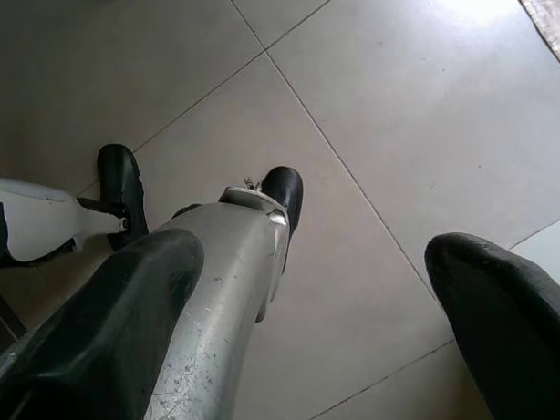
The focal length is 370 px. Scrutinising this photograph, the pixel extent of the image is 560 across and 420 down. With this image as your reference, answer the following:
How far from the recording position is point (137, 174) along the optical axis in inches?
25.08

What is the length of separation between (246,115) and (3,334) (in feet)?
1.998

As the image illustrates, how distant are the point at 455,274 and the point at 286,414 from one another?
707 mm

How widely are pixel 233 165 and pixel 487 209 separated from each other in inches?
16.81

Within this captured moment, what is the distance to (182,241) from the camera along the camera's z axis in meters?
0.095

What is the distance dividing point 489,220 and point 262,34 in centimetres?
48.2

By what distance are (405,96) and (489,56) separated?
0.456 ft

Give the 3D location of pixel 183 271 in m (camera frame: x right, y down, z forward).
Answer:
(-0.024, 0.015, 0.093)

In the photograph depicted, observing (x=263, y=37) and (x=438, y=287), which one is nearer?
(x=438, y=287)

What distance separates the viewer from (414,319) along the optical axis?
0.641m

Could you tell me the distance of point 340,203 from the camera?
2.043 feet

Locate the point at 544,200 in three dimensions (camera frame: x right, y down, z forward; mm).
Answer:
(428, -15, 591)

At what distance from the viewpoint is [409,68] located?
1.914 feet

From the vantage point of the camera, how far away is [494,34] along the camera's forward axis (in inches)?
22.26

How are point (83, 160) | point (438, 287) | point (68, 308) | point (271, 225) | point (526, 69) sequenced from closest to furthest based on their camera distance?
point (68, 308) → point (438, 287) → point (271, 225) → point (526, 69) → point (83, 160)

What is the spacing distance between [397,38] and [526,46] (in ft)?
0.645

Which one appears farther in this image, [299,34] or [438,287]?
[299,34]

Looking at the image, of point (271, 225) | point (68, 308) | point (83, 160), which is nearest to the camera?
point (68, 308)

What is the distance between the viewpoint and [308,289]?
64.8 cm

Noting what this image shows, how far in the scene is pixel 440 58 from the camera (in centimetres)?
57.7

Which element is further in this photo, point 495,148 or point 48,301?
point 48,301

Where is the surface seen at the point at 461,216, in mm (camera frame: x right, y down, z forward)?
(300, 11, 608)

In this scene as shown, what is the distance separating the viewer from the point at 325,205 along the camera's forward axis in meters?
0.626
